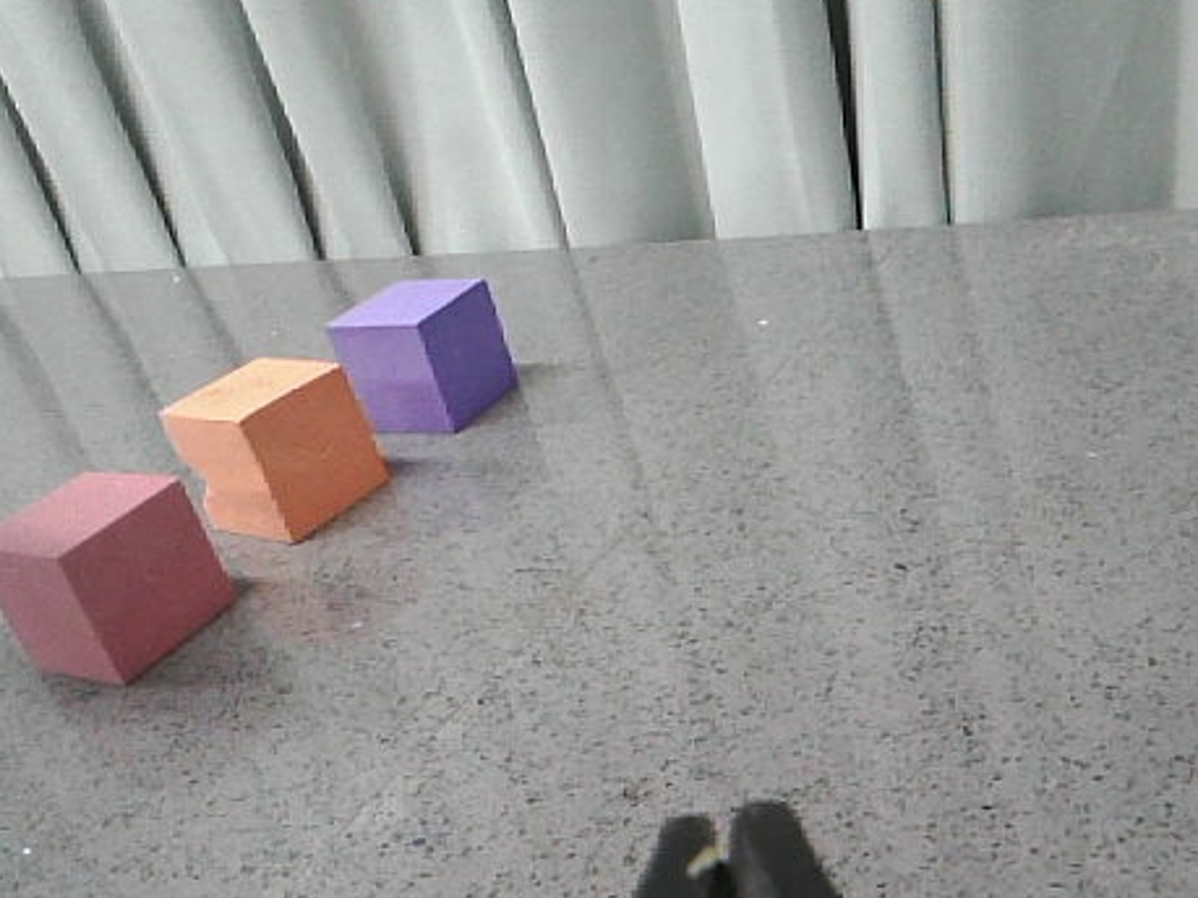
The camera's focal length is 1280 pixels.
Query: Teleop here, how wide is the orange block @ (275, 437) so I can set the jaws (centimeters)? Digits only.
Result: 8
